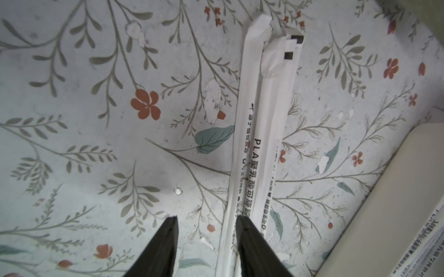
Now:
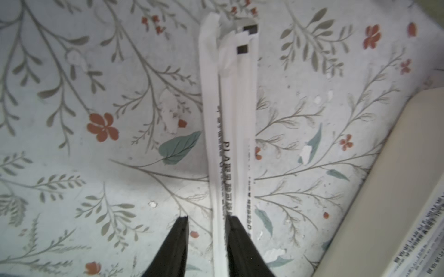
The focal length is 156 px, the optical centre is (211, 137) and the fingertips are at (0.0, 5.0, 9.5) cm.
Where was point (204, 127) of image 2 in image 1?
[236, 121]
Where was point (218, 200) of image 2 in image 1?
[234, 197]
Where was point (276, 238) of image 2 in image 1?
[284, 242]
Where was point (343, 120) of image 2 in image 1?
[358, 138]
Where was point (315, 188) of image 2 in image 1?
[325, 198]
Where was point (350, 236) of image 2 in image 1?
[350, 246]
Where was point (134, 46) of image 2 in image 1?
[193, 32]
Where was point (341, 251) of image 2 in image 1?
[341, 260]
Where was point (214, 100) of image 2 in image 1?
[250, 98]
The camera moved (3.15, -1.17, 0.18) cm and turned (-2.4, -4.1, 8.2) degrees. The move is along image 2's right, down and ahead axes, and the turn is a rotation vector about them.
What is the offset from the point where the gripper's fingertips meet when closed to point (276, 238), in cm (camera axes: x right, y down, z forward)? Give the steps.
Same point in image 1: (284, 242)
Lens distortion: small
Corrected for the turn = (284, 242) rotated by (2.4, 4.1, -8.2) degrees = (310, 224)
Disparity in x = 310 - 276 = 34 px
Pixels from centre = 310 - 211 = 99 px
Depth = (focal length · move right - pixels from centre · move ahead) / disparity = (156 · 3.15 - 99 · 0.18) / 34 = (491.4 - 17.82) / 34 = 473.58 / 34 = 13.9 cm
Right of the camera ≈ 5.9 cm
Down from the camera ≈ 8.5 cm
From the fingertips = (right, down, depth) - fingertips = (5.9, 8.5, 13.9) - (0.0, 5.0, 9.5) = (5.9, 3.5, 4.4) cm
Between the fingers? no
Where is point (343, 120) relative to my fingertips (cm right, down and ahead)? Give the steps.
Same point in image 1: (358, 138)
Lens distortion: small
Corrected for the turn = (358, 138) rotated by (2.4, 4.1, -8.2) degrees = (379, 108)
Disparity in x = 379 - 343 = 36 px
Pixels from centre = 379 - 211 = 168 px
Depth = (focal length · move right - pixels from centre · move ahead) / disparity = (156 · 3.15 - 168 · 0.18) / 36 = (491.4 - 30.24) / 36 = 461.16 / 36 = 12.8 cm
Right of the camera = (x - centre x) · depth / focal length = (343 - 211) · 12.8 / 156 = 10.8 cm
Down from the camera = (y - centre y) · depth / focal length = (120 - 137) · 12.8 / 156 = -1.4 cm
From the fingertips = (right, down, depth) - fingertips = (10.8, -1.4, 12.8) - (0.0, 5.0, 9.5) = (10.8, -6.4, 3.3) cm
Between the fingers? no
